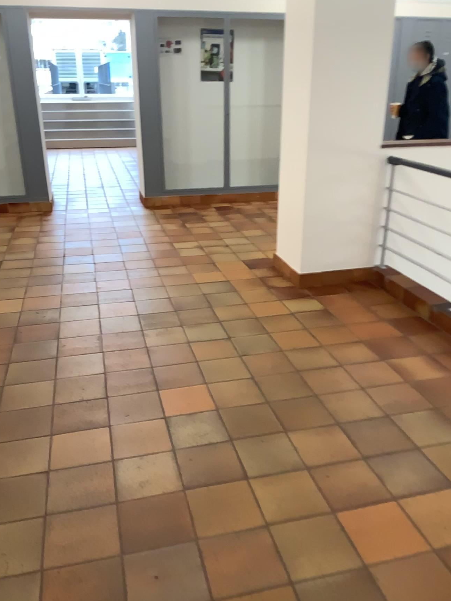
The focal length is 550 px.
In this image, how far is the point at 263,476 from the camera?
7.23ft

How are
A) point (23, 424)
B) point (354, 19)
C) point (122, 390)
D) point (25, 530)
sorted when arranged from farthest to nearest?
point (354, 19), point (122, 390), point (23, 424), point (25, 530)

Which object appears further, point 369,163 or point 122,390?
point 369,163

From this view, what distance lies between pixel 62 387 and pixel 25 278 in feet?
5.94

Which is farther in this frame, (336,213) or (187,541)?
(336,213)

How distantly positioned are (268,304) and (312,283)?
507 millimetres

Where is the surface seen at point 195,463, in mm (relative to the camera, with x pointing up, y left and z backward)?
(-671, 125, -2282)

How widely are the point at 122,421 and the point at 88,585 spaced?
0.89 m

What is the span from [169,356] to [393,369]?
1.24 metres

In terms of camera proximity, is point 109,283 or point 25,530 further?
point 109,283

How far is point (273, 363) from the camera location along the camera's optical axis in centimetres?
306

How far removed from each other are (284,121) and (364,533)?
3.08 metres

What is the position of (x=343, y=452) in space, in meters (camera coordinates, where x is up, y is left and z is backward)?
(-0.64, -0.50, -2.34)

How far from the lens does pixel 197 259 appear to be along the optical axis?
15.5 feet

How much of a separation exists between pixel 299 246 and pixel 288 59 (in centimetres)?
134

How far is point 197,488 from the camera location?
7.01 feet

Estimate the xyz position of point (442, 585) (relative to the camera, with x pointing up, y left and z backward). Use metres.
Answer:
(-0.89, -0.68, -1.72)

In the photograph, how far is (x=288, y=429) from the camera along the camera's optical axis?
2.50 metres

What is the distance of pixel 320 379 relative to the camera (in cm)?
290

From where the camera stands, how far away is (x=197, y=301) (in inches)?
153

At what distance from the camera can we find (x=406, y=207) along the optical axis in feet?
13.6

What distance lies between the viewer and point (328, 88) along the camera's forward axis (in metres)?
3.69

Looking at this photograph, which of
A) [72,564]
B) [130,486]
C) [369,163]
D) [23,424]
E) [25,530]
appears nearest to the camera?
[72,564]
